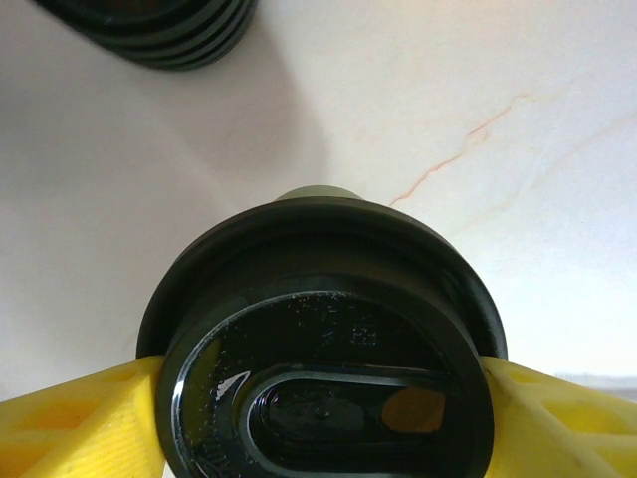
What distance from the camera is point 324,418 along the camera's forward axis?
90 mm

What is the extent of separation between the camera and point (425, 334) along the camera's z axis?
3.07 inches

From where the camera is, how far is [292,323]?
0.082 metres

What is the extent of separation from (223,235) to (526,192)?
0.618 feet

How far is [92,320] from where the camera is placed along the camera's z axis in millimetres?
231

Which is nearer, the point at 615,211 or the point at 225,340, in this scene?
the point at 225,340

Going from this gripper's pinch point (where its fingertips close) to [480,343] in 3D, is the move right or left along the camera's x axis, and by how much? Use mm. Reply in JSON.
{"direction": "right", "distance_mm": 39}

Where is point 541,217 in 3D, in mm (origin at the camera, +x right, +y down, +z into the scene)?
(127, -12, 219)

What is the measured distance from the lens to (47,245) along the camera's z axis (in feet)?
0.727

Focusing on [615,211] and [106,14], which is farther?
[615,211]

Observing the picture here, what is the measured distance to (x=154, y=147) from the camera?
0.210 metres

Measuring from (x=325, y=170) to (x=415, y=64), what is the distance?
0.235ft

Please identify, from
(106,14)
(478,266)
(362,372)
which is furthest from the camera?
(478,266)

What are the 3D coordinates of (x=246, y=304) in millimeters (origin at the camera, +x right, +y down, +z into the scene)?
(-13, 13, 75)

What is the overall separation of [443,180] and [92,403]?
19.1 cm

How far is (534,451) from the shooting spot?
6.4 cm

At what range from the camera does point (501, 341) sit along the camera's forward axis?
0.095 m

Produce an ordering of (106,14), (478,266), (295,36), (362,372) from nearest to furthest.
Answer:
1. (362,372)
2. (106,14)
3. (295,36)
4. (478,266)

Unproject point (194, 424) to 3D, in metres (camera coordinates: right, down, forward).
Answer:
(-0.027, 0.041, 0.085)

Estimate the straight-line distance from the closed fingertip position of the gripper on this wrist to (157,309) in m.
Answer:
0.043

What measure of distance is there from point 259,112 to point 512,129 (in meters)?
0.136

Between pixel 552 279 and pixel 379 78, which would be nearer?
pixel 379 78

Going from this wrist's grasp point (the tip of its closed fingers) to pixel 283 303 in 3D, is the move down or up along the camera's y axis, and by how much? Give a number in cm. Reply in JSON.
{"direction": "up", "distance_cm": 2.0}

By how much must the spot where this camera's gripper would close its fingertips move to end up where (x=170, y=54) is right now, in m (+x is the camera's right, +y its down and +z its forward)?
(-0.061, -0.109, 0.064)

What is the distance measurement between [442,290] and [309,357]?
0.112 feet

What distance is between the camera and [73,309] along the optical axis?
0.230 metres
